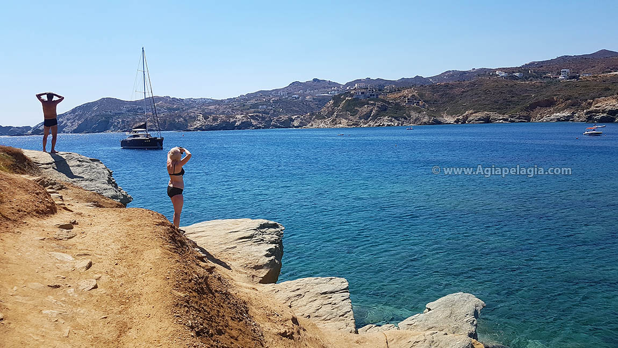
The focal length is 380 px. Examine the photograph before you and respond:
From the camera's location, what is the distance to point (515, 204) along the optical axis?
1048 inches

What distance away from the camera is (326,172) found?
149 ft

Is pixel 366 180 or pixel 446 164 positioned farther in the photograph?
pixel 446 164

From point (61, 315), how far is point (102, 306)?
50cm

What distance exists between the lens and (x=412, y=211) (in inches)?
1009

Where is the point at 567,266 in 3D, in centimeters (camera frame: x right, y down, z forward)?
(1091, 390, 1609)

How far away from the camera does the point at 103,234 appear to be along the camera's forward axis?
7.28 m

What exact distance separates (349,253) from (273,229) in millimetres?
4829

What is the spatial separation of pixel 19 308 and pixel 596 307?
15.9 meters

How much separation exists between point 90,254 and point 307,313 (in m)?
5.38

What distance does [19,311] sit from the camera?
464 centimetres

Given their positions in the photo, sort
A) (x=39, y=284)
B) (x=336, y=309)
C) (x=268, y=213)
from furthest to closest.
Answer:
(x=268, y=213)
(x=336, y=309)
(x=39, y=284)

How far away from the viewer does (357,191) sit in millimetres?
33188

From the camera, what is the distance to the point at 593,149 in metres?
59.8

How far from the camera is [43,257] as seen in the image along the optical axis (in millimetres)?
6043

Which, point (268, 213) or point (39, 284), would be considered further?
point (268, 213)

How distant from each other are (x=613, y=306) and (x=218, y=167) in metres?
47.5

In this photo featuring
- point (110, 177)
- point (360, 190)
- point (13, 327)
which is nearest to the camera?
point (13, 327)

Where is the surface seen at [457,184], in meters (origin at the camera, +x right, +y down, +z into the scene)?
(13.76, 0.95, 35.38)

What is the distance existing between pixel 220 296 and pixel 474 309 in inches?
323

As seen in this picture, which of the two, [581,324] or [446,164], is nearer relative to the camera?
[581,324]

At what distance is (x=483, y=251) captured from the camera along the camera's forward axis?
59.1ft

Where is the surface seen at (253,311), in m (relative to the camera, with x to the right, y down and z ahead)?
(-1.05, 2.59, 7.23)
